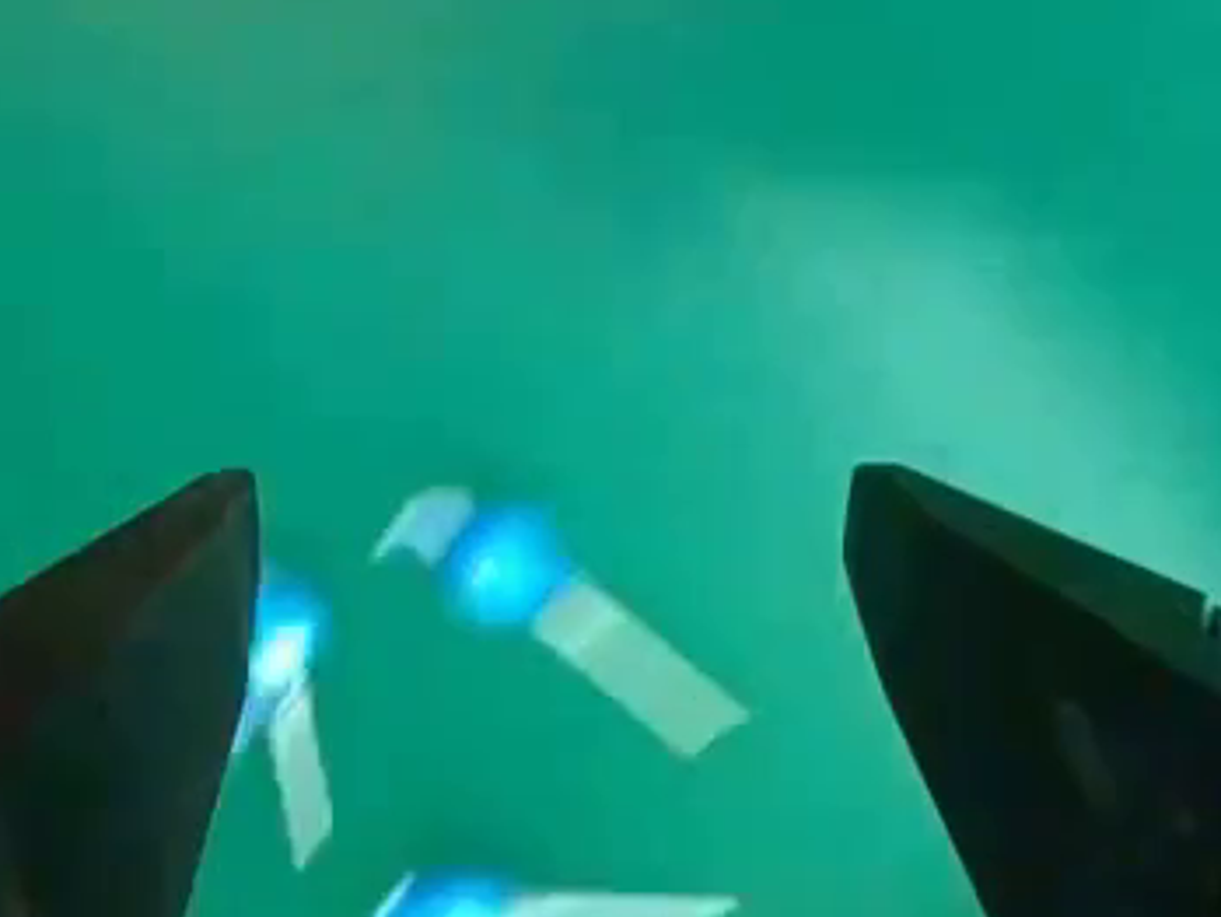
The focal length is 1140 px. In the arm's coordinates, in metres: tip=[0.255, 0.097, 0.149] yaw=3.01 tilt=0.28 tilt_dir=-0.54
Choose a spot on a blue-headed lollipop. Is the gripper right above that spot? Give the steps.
Blue-headed lollipop: pixel (519, 586)
Where the gripper would land: (691, 239)
Gap right in the picture ≈ -0.038 m
Gap up in the picture ≈ -0.090 m
Picture right, in the arm's axes = (cos(yaw), sin(yaw)) = (cos(3.01), sin(3.01)) = (-0.991, 0.131)
Picture up, in the arm's axes = (-sin(yaw), cos(yaw)) = (-0.131, -0.991)
Move = gap right × picture right + gap up × picture up = -0.038 × (-0.991, 0.131) + (-0.090) × (-0.131, -0.991) = (0.049, 0.084) m
Goal = tip + move = (0.255, 0.097) + (0.049, 0.084) = (0.304, 0.181) m
Distance to move = √(0.049² + 0.084²) = 0.097 m
Lined up (within 0.02 m)? 0.097 ≥ 0.02, so no
